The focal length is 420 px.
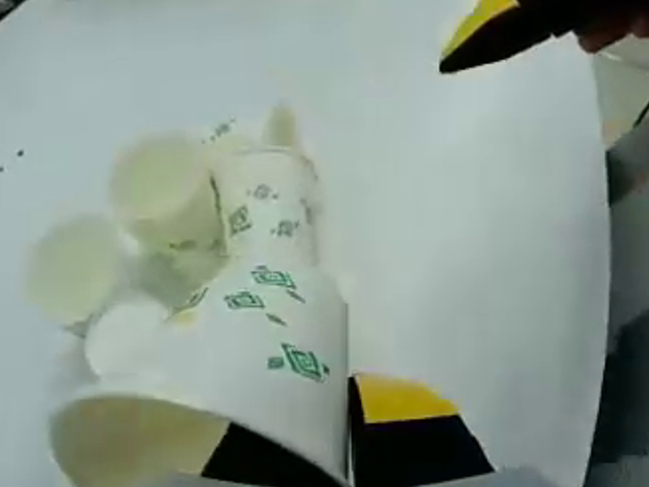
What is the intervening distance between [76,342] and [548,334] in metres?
0.339

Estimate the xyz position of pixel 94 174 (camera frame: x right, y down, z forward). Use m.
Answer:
(-0.226, -0.060, 0.368)

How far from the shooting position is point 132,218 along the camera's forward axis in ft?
0.761

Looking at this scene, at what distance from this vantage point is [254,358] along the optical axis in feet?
0.263

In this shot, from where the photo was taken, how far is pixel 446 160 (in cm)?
33.6

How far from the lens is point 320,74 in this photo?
1.351 feet

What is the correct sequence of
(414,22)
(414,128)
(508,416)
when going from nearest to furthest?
(508,416), (414,128), (414,22)

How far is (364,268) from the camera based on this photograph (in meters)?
0.294

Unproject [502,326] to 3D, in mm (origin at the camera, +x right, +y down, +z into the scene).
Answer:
(116, 58, 261)

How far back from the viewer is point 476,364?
9.85 inches

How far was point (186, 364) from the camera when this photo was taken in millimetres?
74

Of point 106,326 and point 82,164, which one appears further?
point 82,164

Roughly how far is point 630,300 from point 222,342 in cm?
33.1

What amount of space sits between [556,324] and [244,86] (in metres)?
0.364

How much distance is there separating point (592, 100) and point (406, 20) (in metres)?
0.244

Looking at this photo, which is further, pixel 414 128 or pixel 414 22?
pixel 414 22

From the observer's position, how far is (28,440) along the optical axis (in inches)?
9.34

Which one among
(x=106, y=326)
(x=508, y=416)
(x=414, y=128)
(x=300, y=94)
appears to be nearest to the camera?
(x=106, y=326)

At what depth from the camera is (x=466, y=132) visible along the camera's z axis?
35.2cm

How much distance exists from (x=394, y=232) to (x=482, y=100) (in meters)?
0.176

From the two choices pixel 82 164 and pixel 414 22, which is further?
pixel 414 22

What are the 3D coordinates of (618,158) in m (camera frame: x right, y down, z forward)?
(0.271, -0.068, 0.315)

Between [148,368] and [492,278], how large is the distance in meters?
0.255
